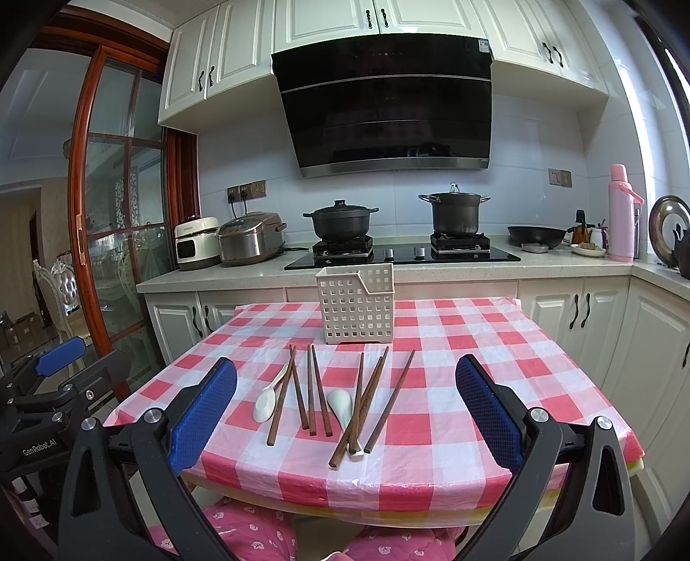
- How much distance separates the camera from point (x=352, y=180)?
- ~125.9 centimeters
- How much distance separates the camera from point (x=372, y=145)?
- ~106.4 centimeters
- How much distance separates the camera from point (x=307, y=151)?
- ~110.6 centimeters
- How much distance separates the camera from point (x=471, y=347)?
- ~46.1 centimeters
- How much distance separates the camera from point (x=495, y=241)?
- ~113.6 centimeters
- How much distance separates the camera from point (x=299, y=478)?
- ~23.1 centimeters
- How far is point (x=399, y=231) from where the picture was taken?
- ~129.2 centimeters
